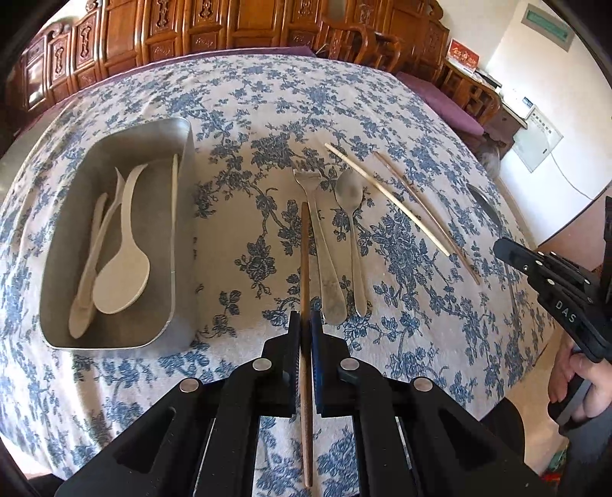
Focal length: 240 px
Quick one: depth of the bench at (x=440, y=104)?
748 millimetres

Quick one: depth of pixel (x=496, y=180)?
1293 millimetres

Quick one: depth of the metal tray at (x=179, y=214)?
137 millimetres

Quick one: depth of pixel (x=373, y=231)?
220 millimetres

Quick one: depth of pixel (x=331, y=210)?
221 millimetres

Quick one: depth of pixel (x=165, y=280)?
162 millimetres

